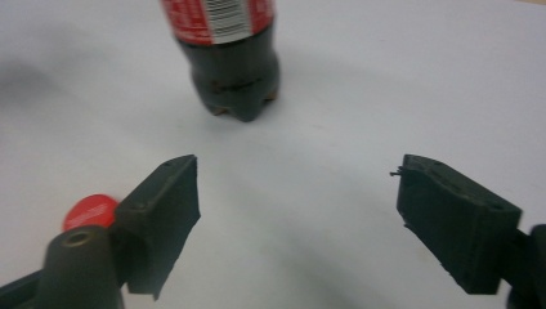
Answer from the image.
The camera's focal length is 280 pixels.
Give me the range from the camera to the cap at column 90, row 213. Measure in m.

0.156 meters

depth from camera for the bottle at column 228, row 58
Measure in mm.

157 millimeters

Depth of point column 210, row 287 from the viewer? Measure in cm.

13.8 centimeters

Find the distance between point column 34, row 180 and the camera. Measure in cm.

19.2 centimeters

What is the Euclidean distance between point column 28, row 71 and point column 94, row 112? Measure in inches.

4.7 inches

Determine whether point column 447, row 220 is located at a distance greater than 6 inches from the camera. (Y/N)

N

